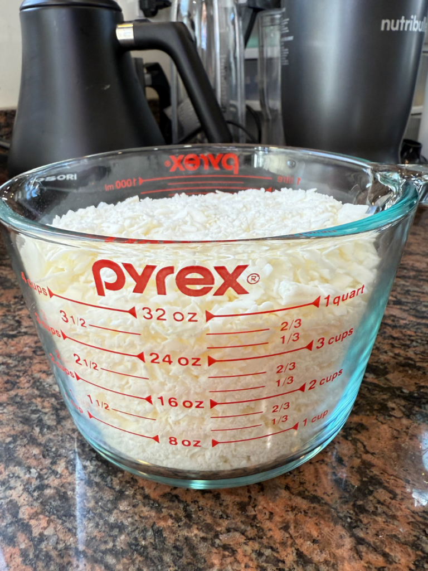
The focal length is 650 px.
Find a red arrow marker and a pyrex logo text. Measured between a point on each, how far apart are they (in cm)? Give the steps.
Red arrow marker: pixel (259, 313), depth ≈ 19.7 cm
Pyrex logo text: pixel (164, 274), depth ≈ 19.0 cm
Difference in the image plane ≈ 3.1 cm
Depth difference = 19.7 - 19.0 = 0.7 cm
Distance = sqrt(difference in the image plane^2 + depth difference^2) = sqrt(3.1^2 + 0.7^2) = 3.2 cm
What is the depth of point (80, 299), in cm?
20.5
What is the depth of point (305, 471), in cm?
23.8
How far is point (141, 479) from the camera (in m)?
0.236
